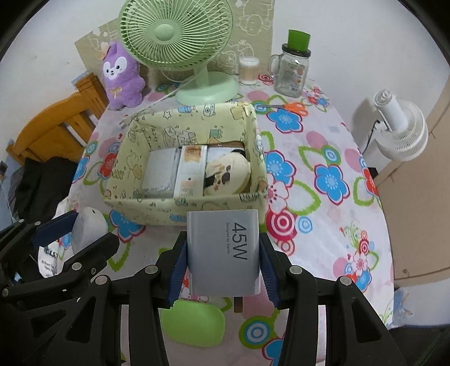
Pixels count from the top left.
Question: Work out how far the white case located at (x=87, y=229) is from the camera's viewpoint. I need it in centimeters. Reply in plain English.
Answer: Roughly 9.8 centimetres from the viewpoint.

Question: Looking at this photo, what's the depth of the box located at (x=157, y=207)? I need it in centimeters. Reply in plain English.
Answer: The box located at (x=157, y=207) sits about 17.7 centimetres away.

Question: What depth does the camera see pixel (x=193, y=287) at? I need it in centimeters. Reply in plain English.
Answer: It's about 9.8 centimetres away.

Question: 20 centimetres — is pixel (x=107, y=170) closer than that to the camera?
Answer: No

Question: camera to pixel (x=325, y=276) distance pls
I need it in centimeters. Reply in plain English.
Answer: I'd estimate 20.9 centimetres.

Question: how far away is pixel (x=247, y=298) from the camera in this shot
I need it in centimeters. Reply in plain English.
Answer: 20.8 centimetres or so.

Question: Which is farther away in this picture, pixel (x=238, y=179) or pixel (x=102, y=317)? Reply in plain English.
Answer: The farther one is pixel (x=238, y=179).

